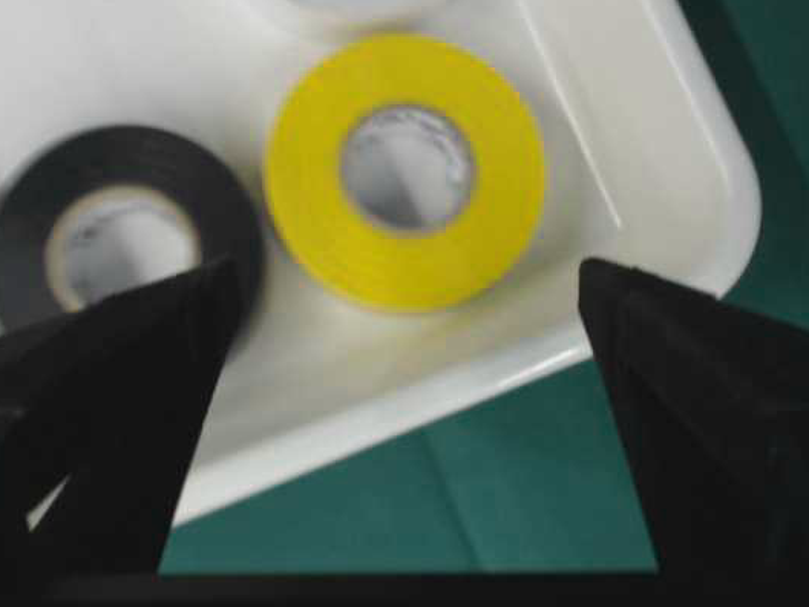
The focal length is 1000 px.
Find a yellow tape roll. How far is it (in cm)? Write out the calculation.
Location: (385, 269)
Opposite edges: (282, 112), (530, 236)
Size in pixels = √((530 − 282)² + (236 − 112)²) = 277 px
Physical size ≈ 7.3 cm
Distance from the camera = focal length × physical size ÷ size in pixels = 1000 × 7.3 ÷ 277 = 26.4 cm
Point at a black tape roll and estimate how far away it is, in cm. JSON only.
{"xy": [157, 161], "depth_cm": 25.7}
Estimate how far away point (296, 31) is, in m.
0.286
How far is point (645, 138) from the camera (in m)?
0.272
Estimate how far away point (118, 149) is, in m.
0.257
